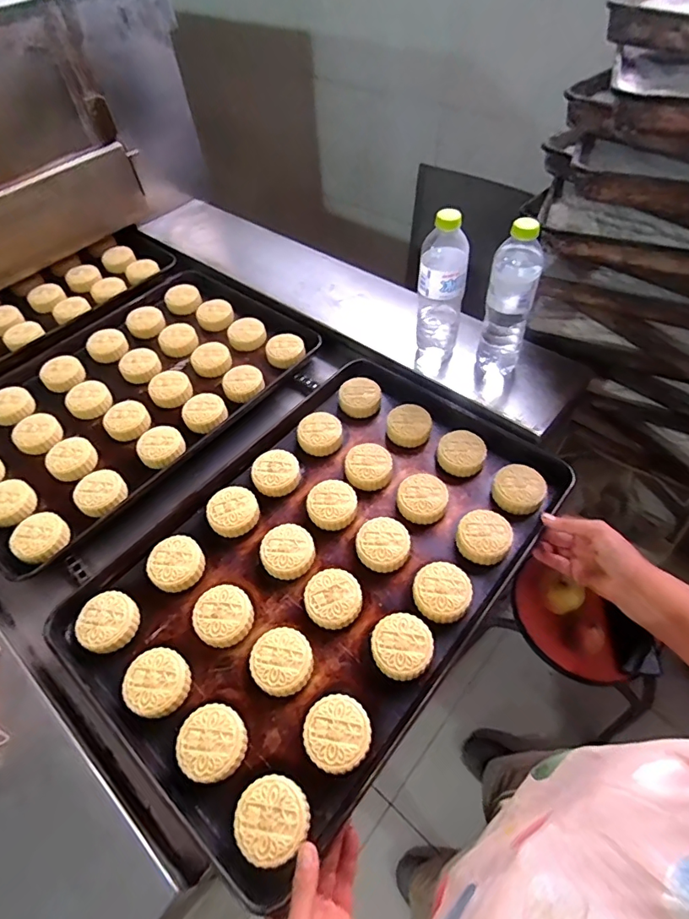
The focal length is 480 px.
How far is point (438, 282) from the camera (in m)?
0.674
